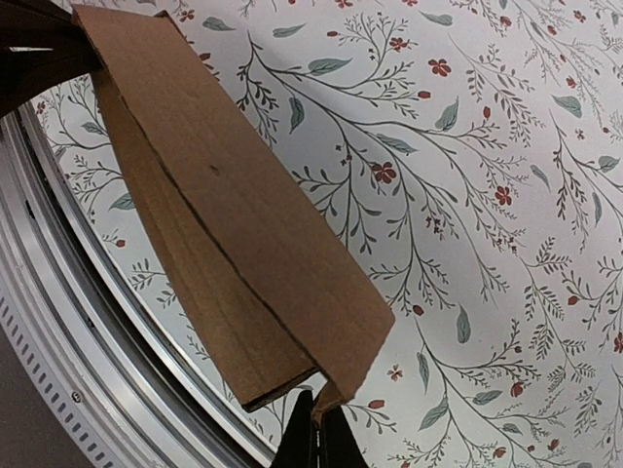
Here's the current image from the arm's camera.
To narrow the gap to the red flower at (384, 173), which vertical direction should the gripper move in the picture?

up

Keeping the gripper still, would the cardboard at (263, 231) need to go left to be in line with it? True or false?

false

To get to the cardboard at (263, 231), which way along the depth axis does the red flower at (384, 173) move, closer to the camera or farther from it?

closer

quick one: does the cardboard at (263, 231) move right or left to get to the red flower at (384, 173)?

right

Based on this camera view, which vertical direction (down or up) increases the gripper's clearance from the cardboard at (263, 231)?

down

